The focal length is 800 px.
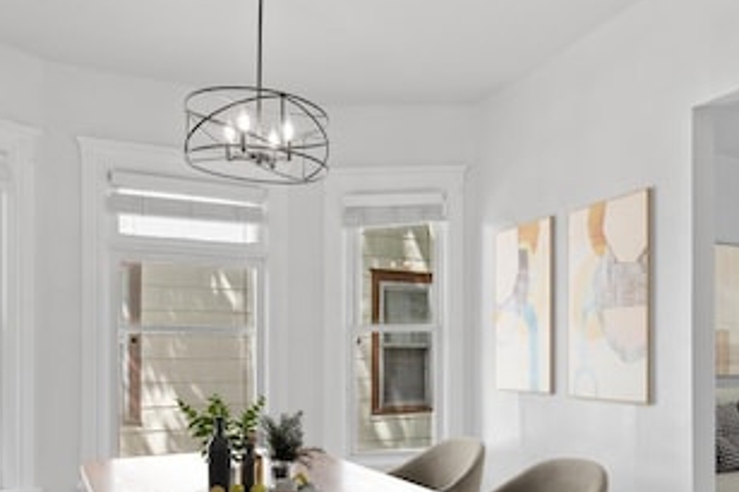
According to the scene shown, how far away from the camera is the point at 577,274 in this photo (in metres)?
3.89

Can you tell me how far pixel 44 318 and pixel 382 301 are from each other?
6.24ft

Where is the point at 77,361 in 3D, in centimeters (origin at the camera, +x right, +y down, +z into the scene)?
(-157, 66, 474)

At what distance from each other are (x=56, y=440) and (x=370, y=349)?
183 cm

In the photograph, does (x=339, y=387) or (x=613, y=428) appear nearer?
(x=613, y=428)

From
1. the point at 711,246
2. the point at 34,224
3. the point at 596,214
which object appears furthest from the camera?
the point at 34,224

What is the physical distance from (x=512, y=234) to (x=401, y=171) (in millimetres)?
961

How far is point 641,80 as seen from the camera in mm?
3501

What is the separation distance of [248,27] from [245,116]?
1.42m

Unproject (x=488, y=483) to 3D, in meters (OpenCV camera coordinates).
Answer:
(0.72, 1.45, 4.69)

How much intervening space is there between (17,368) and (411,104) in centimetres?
269

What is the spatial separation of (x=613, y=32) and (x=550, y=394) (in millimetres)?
1832

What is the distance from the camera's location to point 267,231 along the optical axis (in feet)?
17.2

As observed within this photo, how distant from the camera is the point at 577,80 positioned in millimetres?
4038

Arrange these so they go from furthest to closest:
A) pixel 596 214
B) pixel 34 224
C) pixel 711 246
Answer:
pixel 34 224 > pixel 596 214 > pixel 711 246

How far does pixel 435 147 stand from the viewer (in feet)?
17.1

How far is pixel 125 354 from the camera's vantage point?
195 inches

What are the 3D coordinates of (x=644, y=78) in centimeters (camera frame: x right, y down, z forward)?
(122, -74, 349)

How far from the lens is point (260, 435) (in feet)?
11.3

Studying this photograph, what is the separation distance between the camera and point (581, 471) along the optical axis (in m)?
2.78

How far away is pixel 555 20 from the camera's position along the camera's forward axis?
3826mm

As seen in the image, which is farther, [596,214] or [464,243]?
[464,243]

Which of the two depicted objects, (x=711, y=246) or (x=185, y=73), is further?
(x=185, y=73)
